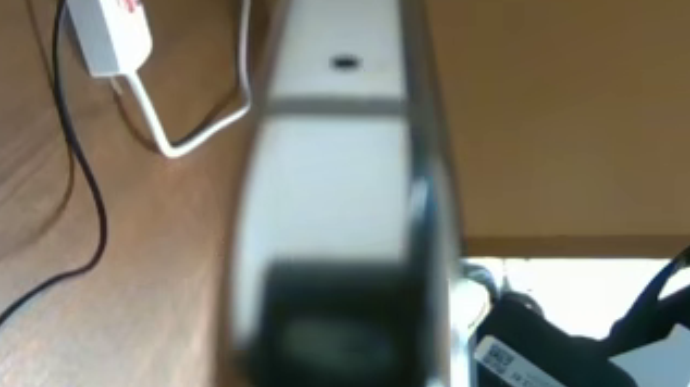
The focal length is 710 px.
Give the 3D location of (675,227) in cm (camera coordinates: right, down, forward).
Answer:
(41.2, 4.1, 87.5)

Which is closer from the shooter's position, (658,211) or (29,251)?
(29,251)

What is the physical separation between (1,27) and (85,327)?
0.196 metres

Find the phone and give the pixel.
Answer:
(347, 96)

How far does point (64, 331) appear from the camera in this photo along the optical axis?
1.473ft

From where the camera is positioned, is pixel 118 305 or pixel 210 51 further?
pixel 210 51

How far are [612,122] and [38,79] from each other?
641 mm

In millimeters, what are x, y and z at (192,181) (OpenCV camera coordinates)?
(-135, -12, 638)

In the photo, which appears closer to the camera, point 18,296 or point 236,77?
point 18,296

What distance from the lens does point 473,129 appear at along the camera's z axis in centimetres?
87.3

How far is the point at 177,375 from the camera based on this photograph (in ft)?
1.944

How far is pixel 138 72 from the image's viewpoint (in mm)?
550

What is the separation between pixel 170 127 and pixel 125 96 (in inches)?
2.81

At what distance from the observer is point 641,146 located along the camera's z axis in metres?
0.833

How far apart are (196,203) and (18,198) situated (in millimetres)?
241

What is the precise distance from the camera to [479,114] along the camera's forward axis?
86.0cm

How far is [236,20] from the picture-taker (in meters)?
0.757

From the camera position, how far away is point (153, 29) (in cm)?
57.6
